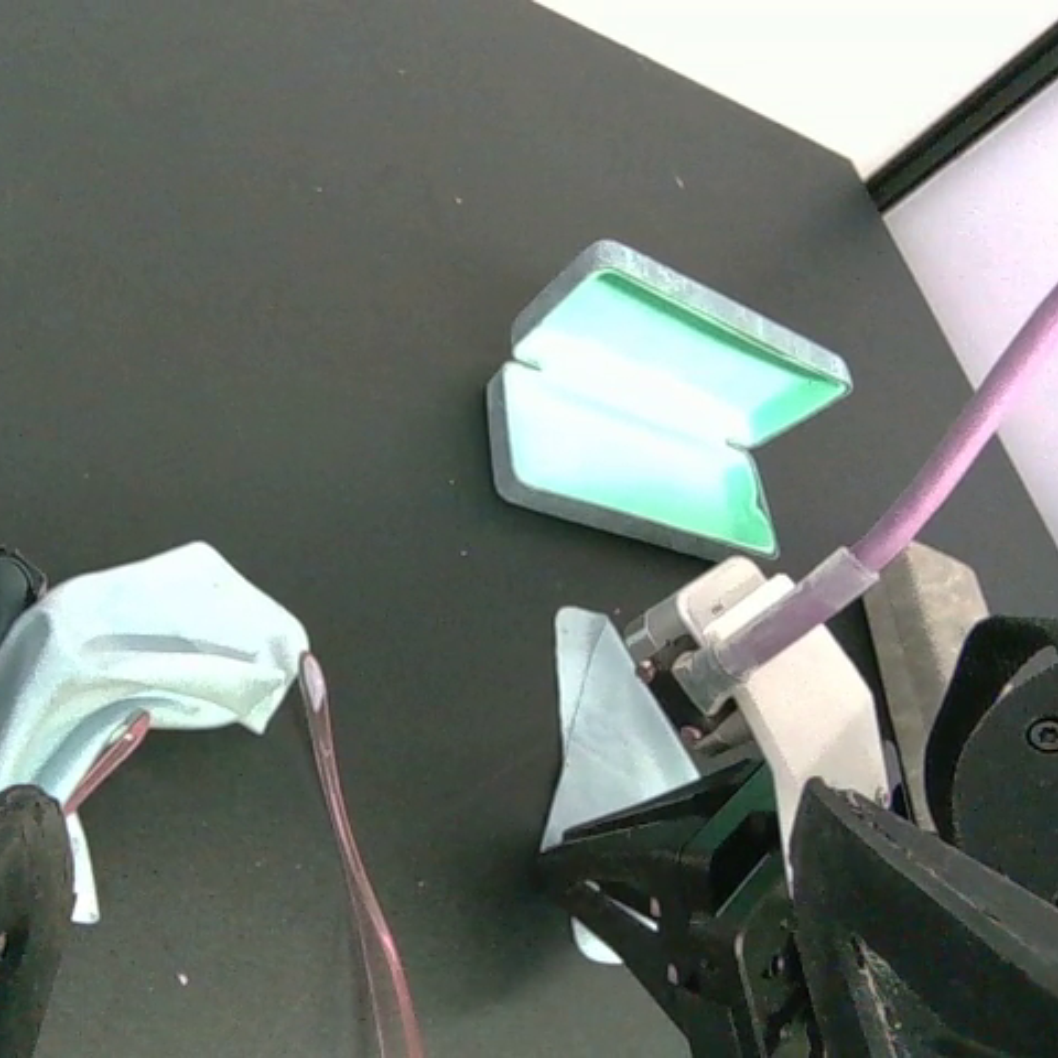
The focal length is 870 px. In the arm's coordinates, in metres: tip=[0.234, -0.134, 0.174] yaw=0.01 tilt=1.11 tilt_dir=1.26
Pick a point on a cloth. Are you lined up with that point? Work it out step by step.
Cloth: pixel (170, 638)
Where the gripper would land if it went straight down: (85, 966)
Gap right in the picture ≈ 0.004 m
Gap up in the picture ≈ 0.088 m
Picture right, in the arm's axes = (cos(yaw), sin(yaw)) = (cos(0.01), sin(0.01)) = (1.000, 0.010)
Picture up, in the arm's axes = (-sin(yaw), cos(yaw)) = (-0.010, 1.000)
Move = gap right * picture right + gap up * picture up = 0.004 * (1.000, 0.010) + 0.088 * (-0.010, 1.000) = (0.003, 0.088) m
Target = tip + move = (0.234, -0.134) + (0.003, 0.088) = (0.237, -0.046) m
Length of the move = sqrt(0.003^2 + 0.088^2) = 0.088 m
Lined up (within 0.02 m)? 0.088 >= 0.02, so no
